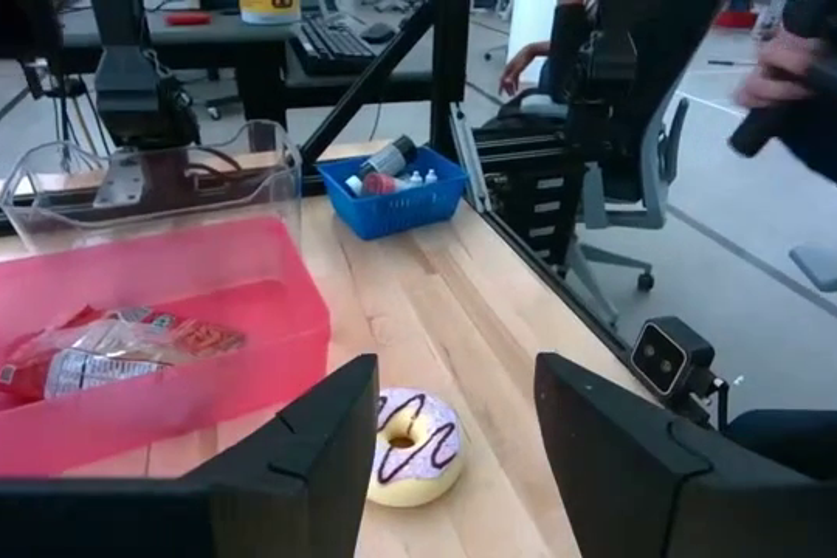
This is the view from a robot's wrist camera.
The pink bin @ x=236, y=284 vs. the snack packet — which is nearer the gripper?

snack packet

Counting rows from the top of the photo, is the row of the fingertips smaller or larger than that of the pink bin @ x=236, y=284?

larger

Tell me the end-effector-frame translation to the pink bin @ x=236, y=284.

left: 18.2 cm, then down: 10.9 cm, then forward: 35.3 cm

